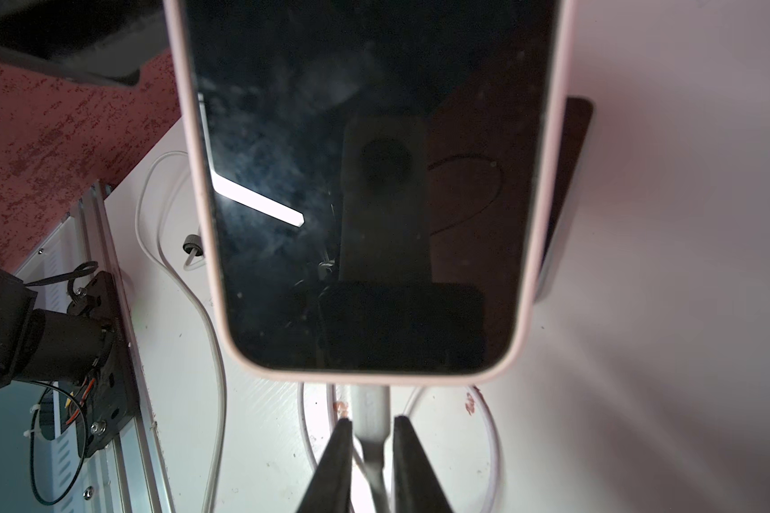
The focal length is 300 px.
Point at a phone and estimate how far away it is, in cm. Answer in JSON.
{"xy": [372, 120], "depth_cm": 5.7}
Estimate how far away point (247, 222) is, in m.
0.065
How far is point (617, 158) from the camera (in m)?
0.204
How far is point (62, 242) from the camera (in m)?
0.486
